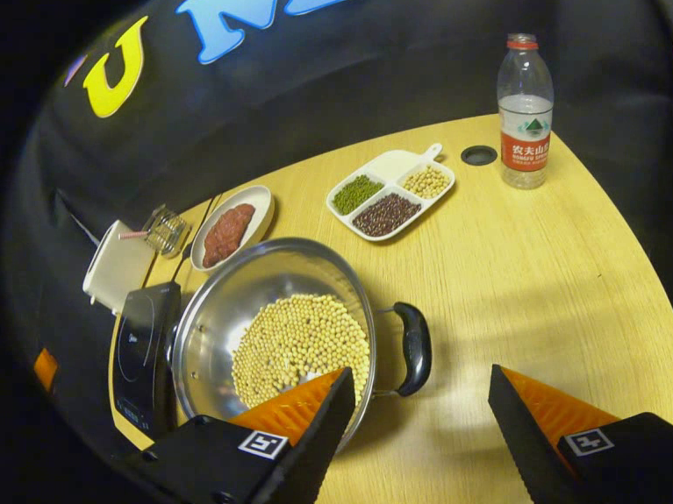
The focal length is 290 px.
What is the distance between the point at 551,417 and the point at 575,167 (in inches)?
14.30

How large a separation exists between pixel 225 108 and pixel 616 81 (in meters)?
0.792

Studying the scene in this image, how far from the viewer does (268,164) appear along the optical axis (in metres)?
0.627

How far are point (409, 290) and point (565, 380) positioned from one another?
0.178 meters

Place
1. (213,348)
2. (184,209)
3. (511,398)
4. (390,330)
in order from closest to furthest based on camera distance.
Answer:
(511,398) → (390,330) → (213,348) → (184,209)

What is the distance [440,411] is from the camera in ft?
0.602

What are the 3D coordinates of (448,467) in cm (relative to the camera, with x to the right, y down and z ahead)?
(7.0, 19.6, 14.7)

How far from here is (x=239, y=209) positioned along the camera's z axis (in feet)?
1.744

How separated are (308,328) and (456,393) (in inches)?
6.97

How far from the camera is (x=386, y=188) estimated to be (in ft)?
1.214

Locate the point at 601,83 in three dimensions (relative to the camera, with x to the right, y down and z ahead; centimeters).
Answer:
(44.0, -37.5, 24.4)

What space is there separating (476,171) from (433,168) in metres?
0.061

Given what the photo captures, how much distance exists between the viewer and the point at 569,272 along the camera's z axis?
19.3 centimetres

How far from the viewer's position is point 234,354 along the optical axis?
33.4 cm

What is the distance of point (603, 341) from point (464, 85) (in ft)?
1.680

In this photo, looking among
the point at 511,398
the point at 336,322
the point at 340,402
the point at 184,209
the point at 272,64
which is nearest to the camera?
the point at 511,398

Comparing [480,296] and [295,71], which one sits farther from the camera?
[295,71]

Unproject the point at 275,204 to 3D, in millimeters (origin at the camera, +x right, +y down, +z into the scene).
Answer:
(-119, -100, 525)

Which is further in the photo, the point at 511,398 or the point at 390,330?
the point at 390,330

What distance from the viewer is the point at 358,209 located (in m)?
0.368

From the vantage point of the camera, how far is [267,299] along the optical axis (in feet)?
1.158

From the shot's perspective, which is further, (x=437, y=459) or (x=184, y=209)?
(x=184, y=209)

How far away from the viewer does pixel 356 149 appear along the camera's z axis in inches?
20.87
